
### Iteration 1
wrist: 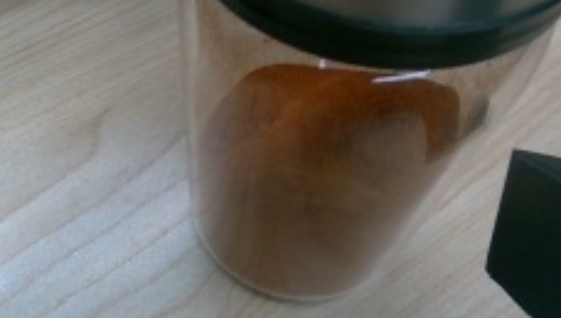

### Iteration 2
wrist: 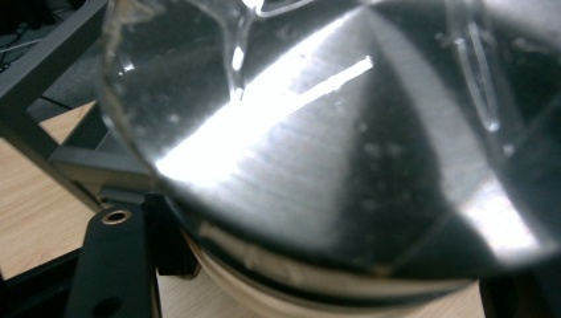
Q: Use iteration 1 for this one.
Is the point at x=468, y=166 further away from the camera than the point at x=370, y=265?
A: Yep
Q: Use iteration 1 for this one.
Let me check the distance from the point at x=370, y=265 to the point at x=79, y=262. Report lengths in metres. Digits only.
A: 0.078
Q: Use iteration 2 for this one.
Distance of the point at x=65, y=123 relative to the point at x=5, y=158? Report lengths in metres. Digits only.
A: 0.066
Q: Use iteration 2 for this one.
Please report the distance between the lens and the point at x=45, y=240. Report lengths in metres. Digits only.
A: 0.249
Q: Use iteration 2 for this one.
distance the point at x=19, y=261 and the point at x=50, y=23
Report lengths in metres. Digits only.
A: 2.762
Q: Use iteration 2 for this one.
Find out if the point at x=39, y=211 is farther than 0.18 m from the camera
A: Yep
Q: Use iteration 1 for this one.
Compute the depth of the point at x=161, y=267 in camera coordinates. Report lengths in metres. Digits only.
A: 0.147
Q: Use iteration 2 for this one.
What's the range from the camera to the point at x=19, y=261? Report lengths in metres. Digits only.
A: 0.239
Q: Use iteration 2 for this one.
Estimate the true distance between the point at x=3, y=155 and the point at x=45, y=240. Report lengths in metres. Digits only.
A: 0.126
